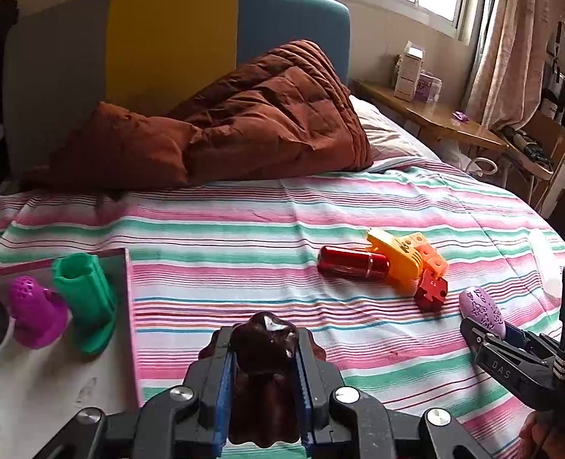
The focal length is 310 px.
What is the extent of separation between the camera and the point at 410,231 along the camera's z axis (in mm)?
383

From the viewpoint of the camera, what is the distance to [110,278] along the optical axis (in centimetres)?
22.1

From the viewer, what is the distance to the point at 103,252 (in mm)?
222

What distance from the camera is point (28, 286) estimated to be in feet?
0.540

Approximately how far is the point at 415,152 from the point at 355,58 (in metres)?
0.813

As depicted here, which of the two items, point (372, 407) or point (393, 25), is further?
point (393, 25)

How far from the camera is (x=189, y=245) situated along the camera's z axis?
0.954ft

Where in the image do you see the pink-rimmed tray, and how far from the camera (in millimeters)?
(129,306), 185 millimeters

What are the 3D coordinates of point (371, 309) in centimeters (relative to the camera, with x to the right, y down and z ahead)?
(8.3, 7.2, 26.6)

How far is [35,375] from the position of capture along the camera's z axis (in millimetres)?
149

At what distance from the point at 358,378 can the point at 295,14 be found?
964 mm

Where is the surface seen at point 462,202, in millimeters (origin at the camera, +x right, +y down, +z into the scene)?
(327, -54, 484)

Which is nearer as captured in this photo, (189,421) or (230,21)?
(189,421)

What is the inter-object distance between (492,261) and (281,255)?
1.037ft

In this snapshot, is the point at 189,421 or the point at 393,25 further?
the point at 393,25

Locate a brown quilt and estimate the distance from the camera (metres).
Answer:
(243, 128), 0.381 metres

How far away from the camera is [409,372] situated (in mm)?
216

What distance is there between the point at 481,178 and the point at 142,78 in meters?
1.229

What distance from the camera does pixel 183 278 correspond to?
25.5cm
